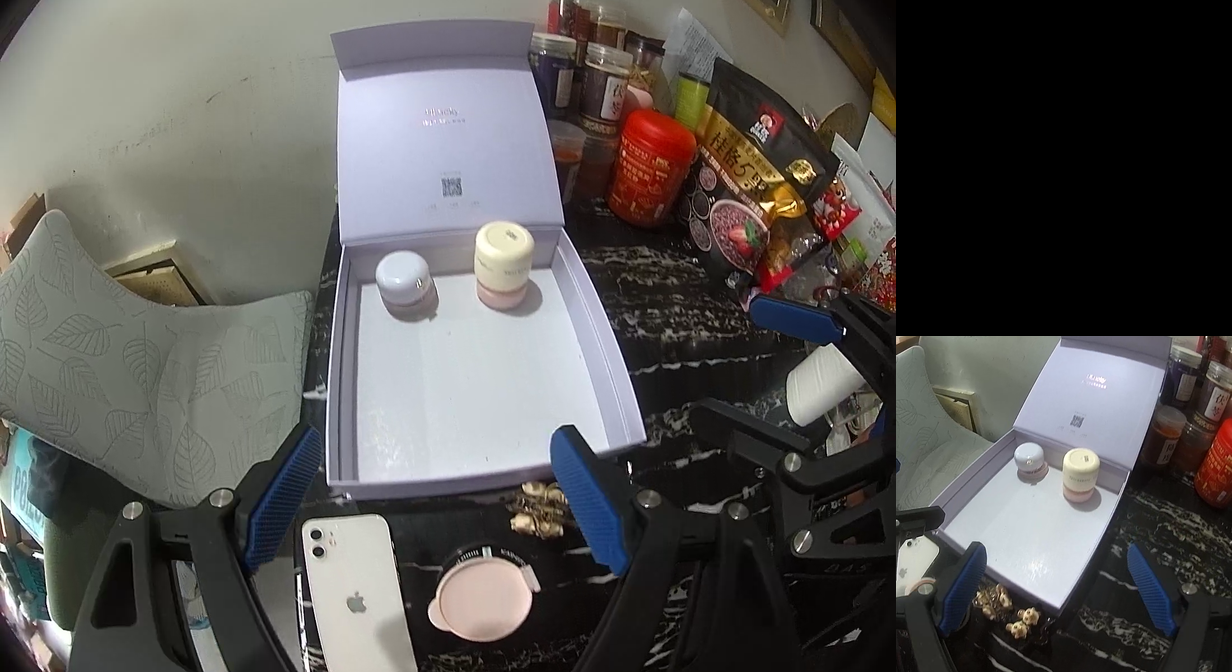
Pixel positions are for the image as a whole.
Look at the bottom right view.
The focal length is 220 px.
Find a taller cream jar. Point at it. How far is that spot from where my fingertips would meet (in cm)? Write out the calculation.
Where the fingertips would meet: at (1063, 544), depth: about 12.9 cm
Taller cream jar: at (1080, 473), depth: about 30.5 cm
Ahead = object depth - fingertip depth = 30.5 - 12.9 = 17.6 cm
Right of the fingertips: about 2.5 cm
Down from the fingertips: about -5.0 cm
Straight-line distance = sqrt(ahead^2 + right^2 + down^2) = sqrt(17.6^2 + 2.5^2 + (-5.0)^2) = 18.5 cm
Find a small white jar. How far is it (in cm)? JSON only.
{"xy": [1029, 460], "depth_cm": 35.3}
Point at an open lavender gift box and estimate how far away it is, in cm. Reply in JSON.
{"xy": [973, 484], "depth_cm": 35.0}
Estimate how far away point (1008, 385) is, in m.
0.653
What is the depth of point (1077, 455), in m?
0.322
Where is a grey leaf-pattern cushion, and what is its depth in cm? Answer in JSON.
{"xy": [906, 420], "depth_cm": 61.6}
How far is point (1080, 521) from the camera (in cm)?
33.4
